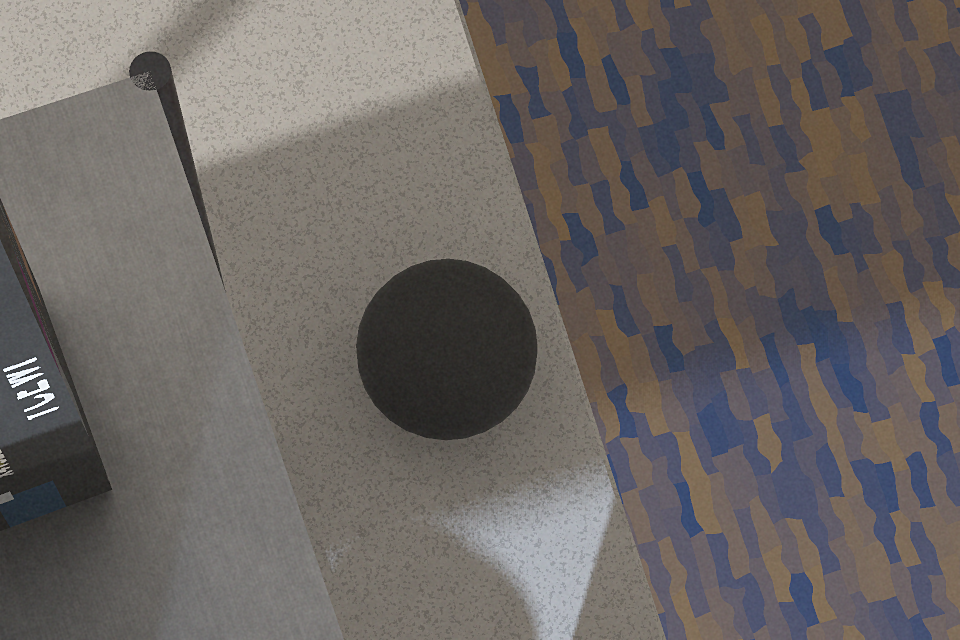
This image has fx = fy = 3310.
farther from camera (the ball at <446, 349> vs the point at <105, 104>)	The ball at <446, 349>
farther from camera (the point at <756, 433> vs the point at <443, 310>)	The point at <756, 433>
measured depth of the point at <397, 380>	119.2 centimetres
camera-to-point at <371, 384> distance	120.3 centimetres
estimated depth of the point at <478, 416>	119.8 centimetres
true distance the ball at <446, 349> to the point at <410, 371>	1.6 centimetres
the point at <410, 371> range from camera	118.8 centimetres
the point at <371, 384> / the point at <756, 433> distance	96.6 centimetres
